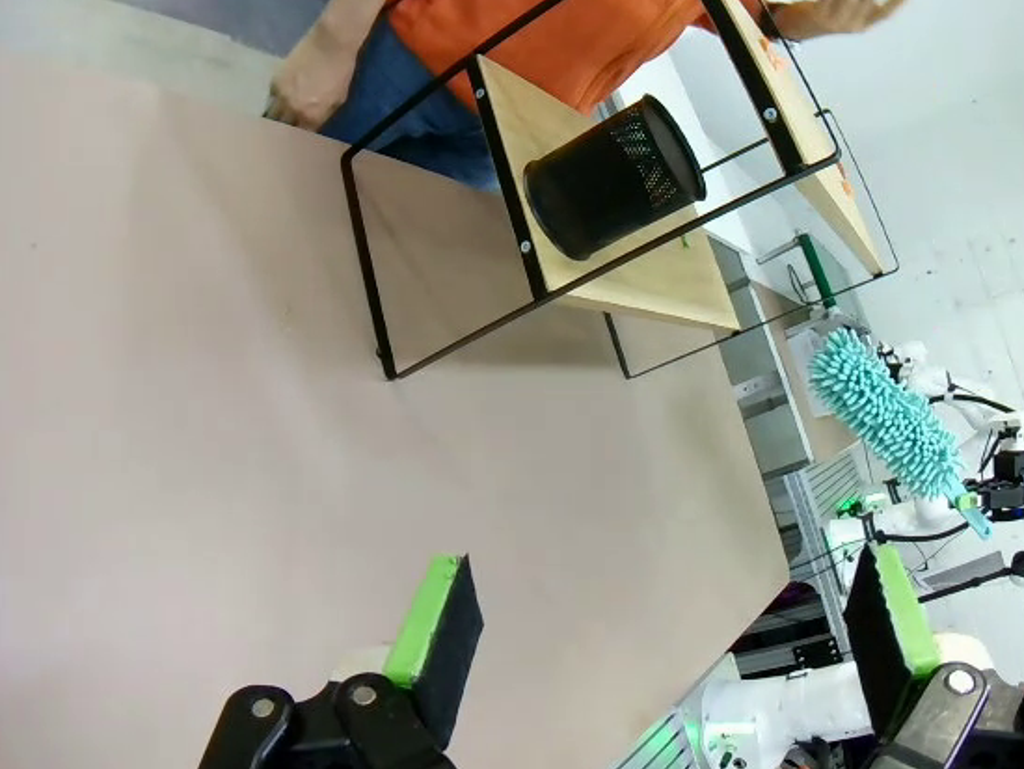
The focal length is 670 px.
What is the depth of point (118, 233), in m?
0.360
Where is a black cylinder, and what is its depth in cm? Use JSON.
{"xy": [626, 174], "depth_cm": 40.0}
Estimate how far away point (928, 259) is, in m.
2.834
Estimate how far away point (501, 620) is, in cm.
55.6
